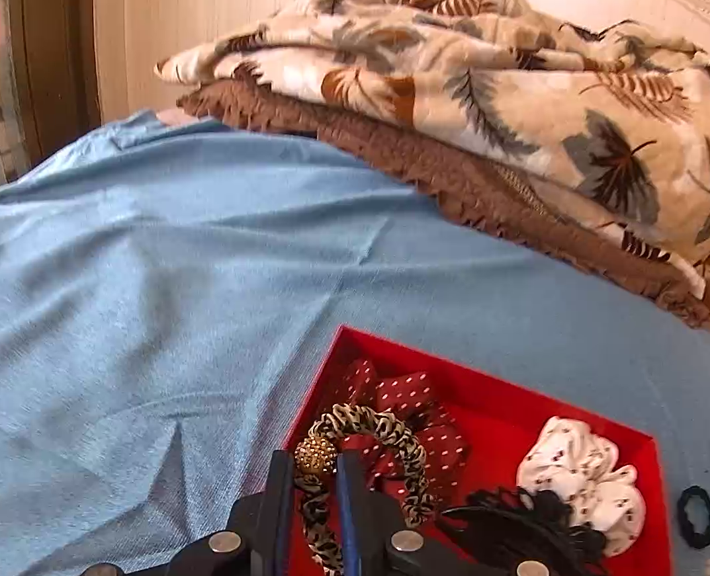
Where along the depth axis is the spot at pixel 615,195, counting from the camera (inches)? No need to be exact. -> 15 inches
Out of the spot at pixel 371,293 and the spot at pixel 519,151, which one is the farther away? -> the spot at pixel 519,151
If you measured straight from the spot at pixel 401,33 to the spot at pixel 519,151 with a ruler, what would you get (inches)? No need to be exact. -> 8 inches
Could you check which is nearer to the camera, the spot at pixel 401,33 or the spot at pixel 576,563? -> the spot at pixel 576,563
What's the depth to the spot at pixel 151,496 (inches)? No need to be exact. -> 6 inches
